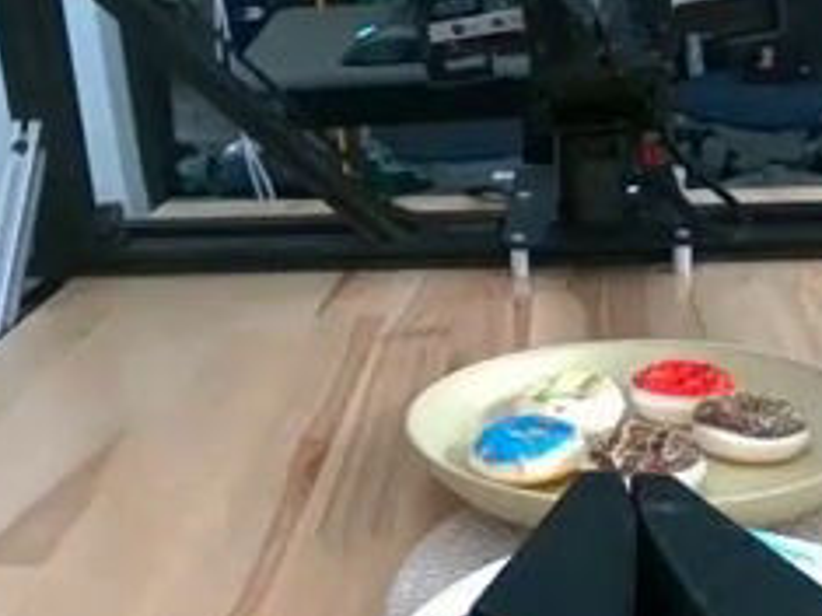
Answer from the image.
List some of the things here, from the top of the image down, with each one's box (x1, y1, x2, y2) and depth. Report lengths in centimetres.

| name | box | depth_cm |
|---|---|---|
| frosted donut | [630, 360, 738, 427] | 51.9 |
| frosted donut | [514, 368, 626, 438] | 51.2 |
| frosted donut | [693, 392, 812, 466] | 48.4 |
| frosted donut | [469, 413, 584, 486] | 46.3 |

